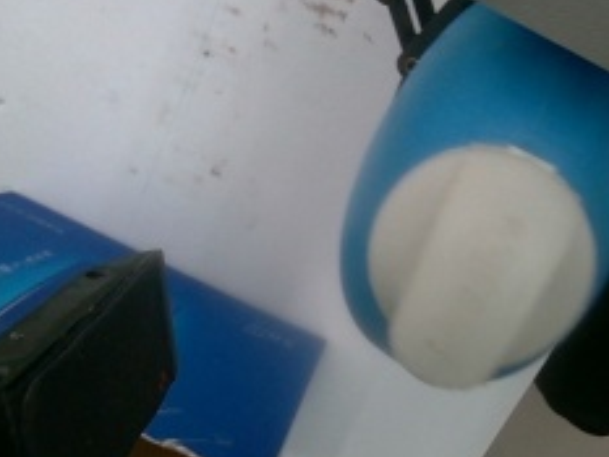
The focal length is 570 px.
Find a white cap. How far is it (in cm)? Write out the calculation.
Position in the image: (479, 257)
Edge pixels: (378, 295), (586, 226)
Apparent size = √((586 - 378)² + (295 - 226)²) = 219 px
Physical size ≈ 3.4 cm
Distance = focal length × physical size / apparent size = 570 × 3.4 / 219 = 8.8 cm
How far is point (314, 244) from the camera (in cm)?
38.6
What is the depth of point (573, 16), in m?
0.08
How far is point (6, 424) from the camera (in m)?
0.06
